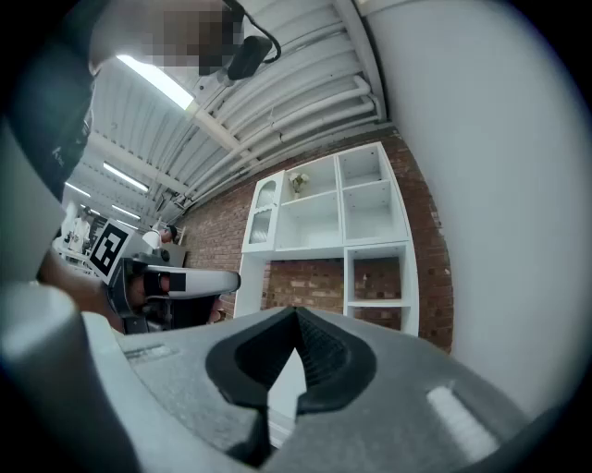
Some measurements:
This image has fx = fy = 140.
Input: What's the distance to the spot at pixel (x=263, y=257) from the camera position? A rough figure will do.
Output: Approximately 106 centimeters
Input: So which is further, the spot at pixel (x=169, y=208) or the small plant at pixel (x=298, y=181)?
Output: The spot at pixel (x=169, y=208)
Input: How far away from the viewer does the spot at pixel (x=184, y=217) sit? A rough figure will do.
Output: Approximately 346 centimeters
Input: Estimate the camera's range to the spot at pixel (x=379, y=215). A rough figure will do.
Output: Approximately 85 centimeters
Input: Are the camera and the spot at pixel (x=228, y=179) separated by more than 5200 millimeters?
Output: No
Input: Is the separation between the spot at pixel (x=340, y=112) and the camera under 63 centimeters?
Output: No
